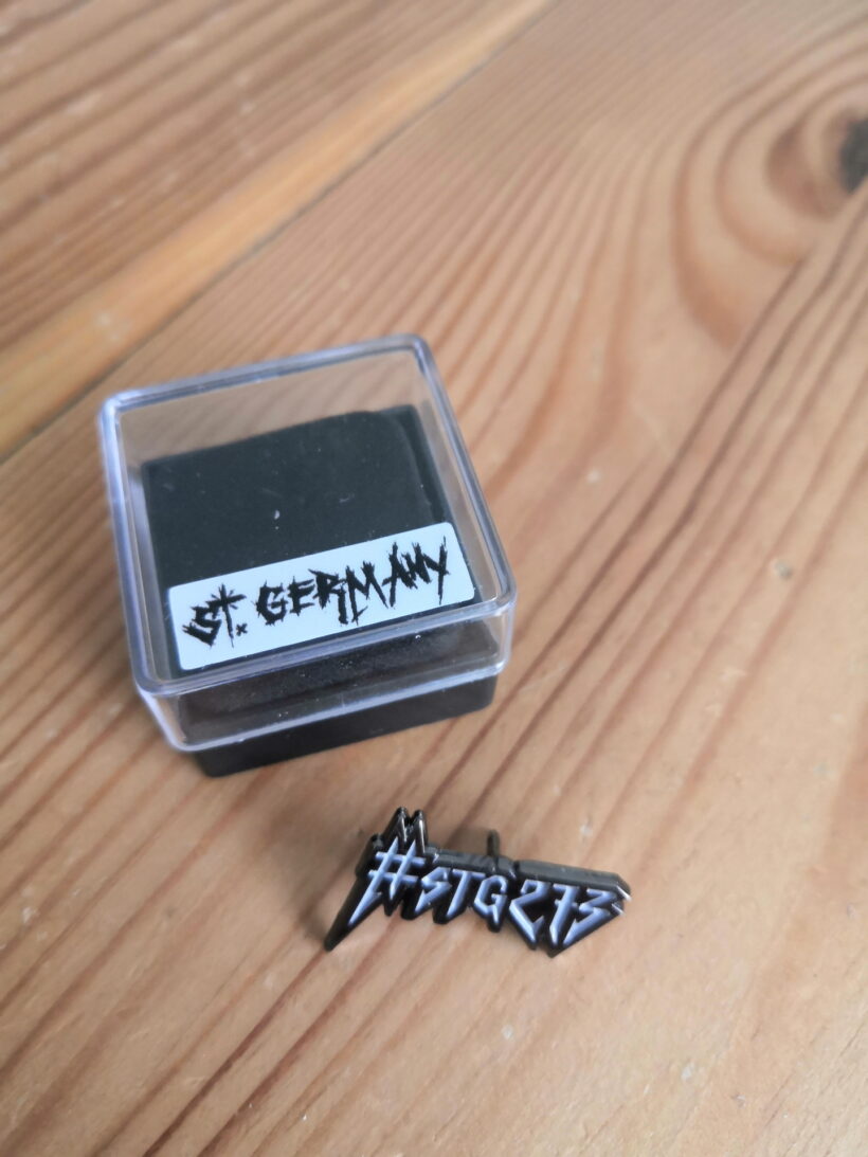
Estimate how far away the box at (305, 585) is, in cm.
10.7
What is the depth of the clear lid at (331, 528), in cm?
10.7
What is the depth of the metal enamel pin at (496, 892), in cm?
10.3
